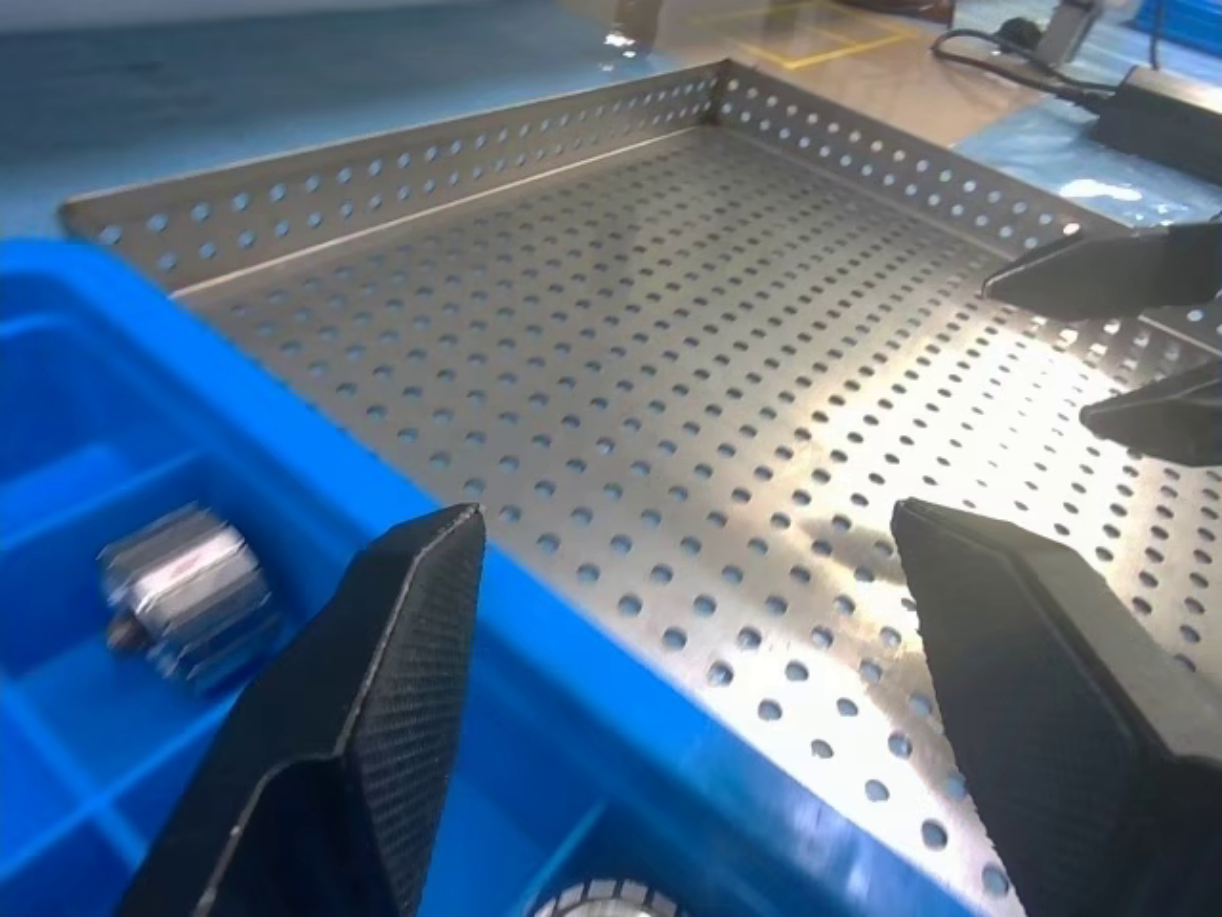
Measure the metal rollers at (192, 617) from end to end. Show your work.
Physical span ≈ 3.9 cm
Opposite edges: (144, 528), (228, 682)
Span in the image = sqrt((228 - 144)^2 + (682 - 528)^2) = 175 px
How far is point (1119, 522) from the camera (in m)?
0.263
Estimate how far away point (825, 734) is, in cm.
18.4
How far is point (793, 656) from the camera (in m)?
0.200
